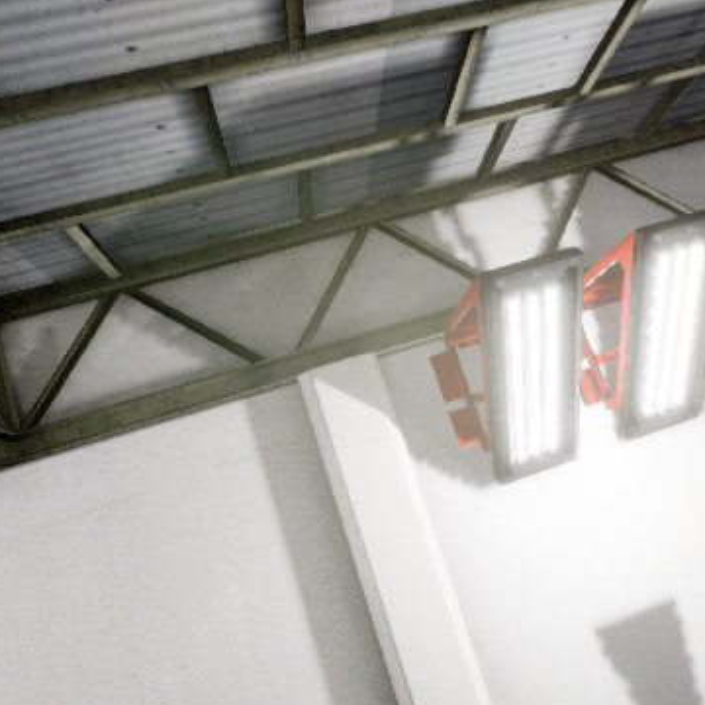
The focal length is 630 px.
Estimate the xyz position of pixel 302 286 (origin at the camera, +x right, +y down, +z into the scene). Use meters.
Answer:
(-0.35, -0.48, 4.74)

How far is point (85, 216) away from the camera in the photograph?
3.77 meters

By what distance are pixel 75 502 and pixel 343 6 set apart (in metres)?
3.41

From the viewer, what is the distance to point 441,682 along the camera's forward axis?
386cm

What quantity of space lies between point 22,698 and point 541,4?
16.3ft

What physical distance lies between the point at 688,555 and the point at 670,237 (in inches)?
91.6

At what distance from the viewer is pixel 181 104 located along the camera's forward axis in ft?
10.5

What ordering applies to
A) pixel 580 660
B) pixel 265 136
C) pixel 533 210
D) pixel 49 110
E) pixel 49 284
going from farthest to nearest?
1. pixel 533 210
2. pixel 49 284
3. pixel 580 660
4. pixel 265 136
5. pixel 49 110

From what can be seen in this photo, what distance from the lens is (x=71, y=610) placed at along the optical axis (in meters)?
4.10

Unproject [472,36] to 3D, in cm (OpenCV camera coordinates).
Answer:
(63, -161, 321)

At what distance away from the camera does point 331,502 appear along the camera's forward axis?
432 cm

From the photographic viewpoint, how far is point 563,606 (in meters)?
4.21

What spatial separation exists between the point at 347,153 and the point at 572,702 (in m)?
3.90

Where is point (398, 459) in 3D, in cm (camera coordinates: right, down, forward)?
(32, 72, 418)

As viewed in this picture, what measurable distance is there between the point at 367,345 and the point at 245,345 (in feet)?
2.89

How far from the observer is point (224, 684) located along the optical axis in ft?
13.2

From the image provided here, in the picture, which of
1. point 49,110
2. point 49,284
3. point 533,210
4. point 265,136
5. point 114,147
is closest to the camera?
point 49,110

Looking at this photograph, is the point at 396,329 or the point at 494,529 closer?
the point at 494,529

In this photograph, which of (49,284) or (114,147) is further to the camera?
(49,284)

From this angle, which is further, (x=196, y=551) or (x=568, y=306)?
(x=196, y=551)

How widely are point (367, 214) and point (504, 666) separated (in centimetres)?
338

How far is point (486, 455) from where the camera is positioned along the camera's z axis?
4.44m

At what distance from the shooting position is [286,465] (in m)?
4.37
